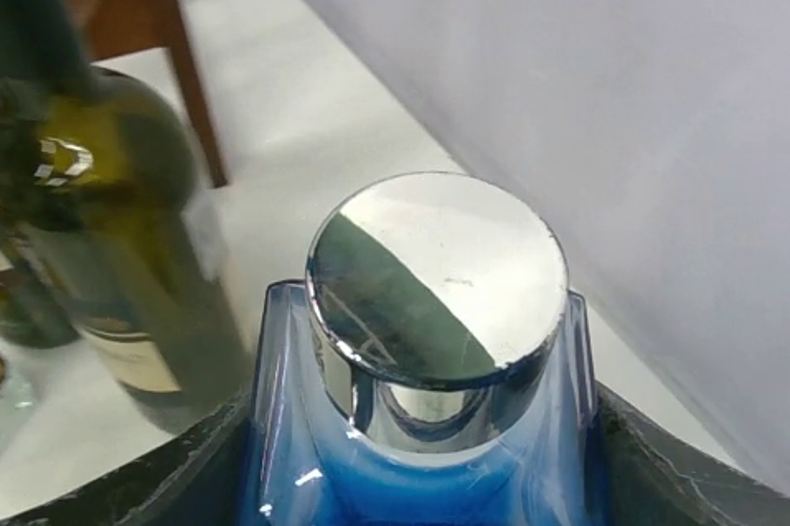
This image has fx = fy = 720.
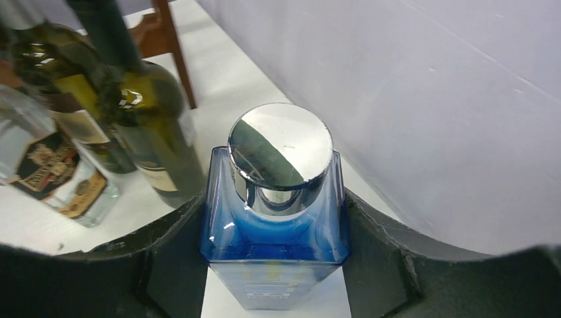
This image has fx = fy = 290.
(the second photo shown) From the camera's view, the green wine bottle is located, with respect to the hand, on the left.
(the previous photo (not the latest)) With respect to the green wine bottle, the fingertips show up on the right side of the frame.
